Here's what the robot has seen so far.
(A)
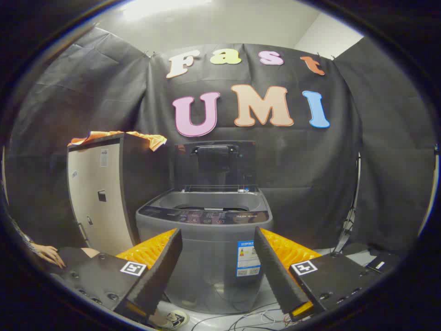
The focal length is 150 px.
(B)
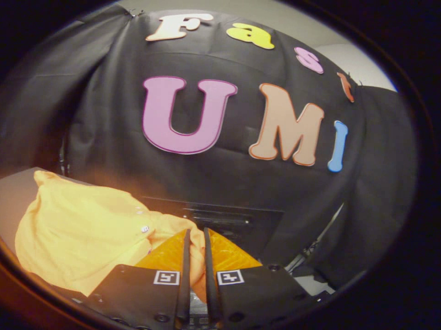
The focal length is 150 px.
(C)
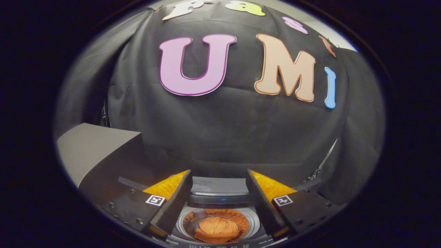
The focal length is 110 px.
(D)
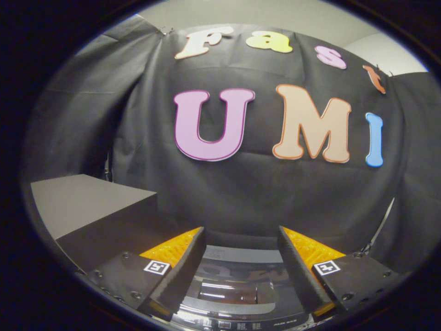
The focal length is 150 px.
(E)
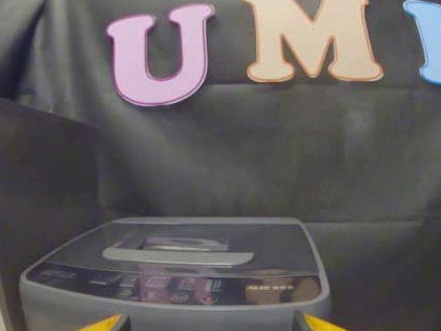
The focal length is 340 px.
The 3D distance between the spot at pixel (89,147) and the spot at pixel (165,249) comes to 25.0 cm.
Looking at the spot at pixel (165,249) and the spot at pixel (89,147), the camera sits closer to the spot at pixel (165,249).
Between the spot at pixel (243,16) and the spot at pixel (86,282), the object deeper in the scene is the spot at pixel (243,16).
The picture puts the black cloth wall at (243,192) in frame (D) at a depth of 51.2 cm.
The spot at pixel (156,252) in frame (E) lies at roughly 45.1 cm from the camera.
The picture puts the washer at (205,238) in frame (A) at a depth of 30.3 cm.
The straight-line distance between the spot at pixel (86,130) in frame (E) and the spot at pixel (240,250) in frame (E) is 34.2 cm.
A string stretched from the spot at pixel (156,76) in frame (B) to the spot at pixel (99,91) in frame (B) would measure 22.8 cm.
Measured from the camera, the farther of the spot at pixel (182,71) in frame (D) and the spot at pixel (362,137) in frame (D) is the spot at pixel (182,71) in frame (D).
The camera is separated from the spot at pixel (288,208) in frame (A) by 73.4 cm.
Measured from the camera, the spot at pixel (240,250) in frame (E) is 45.7 cm away.
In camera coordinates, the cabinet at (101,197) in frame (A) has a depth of 33.3 cm.
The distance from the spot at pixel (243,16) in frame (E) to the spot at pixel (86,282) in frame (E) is 73.0 cm.
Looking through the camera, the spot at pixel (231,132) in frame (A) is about 77.7 cm away.
